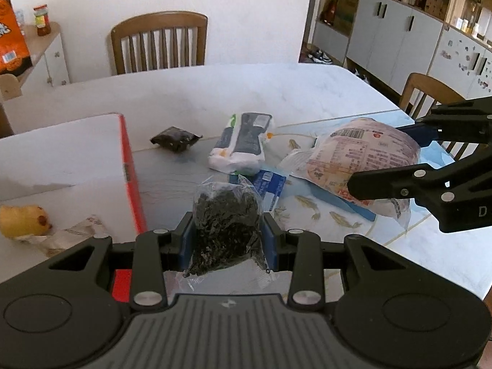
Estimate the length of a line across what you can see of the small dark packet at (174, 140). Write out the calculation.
Real size ≈ 4.0 cm
Edges: (170, 151), (180, 128)
Size in pixels = sqrt((180 - 170)^2 + (151 - 128)^2) = 25 px
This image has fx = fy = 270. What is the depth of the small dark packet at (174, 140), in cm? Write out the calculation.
Depth = focal length * real size / size in pixels = 270 * 4.0 / 25 = 43.2 cm
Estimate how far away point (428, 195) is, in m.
0.112
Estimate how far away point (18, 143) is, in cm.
28.4
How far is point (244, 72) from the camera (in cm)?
68.7
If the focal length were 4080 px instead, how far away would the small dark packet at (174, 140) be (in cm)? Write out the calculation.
Depth = focal length * real size / size in pixels = 4080 * 4.0 / 25 = 652.8 cm
